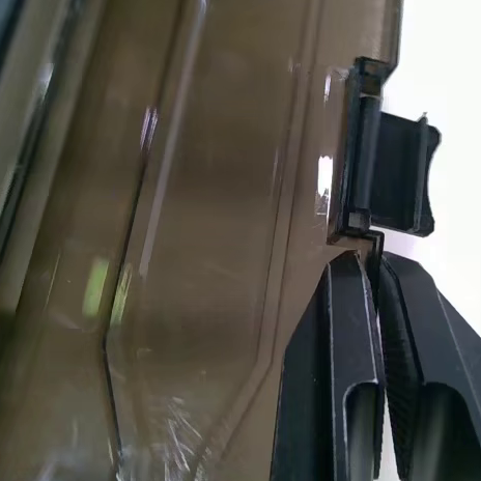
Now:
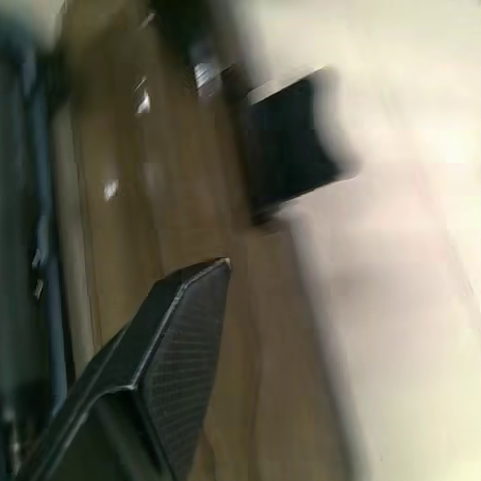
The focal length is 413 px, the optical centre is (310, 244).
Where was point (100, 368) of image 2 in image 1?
on the gripper
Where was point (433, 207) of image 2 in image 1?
out of view
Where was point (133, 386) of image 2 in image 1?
on the gripper
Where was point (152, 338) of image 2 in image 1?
on the gripper
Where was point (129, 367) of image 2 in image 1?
on the gripper
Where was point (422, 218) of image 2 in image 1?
out of view
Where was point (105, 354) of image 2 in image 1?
on the gripper
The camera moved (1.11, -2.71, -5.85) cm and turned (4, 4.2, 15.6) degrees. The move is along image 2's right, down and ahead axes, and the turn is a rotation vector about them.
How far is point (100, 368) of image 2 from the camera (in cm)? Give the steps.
Match in image 1: it moves with the camera, so can't triangulate
Depth by eye ≈ 6.0 cm
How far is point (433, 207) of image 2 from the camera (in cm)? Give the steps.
Match in image 1: out of view, so can't triangulate
Depth by eye ≈ 27.7 cm
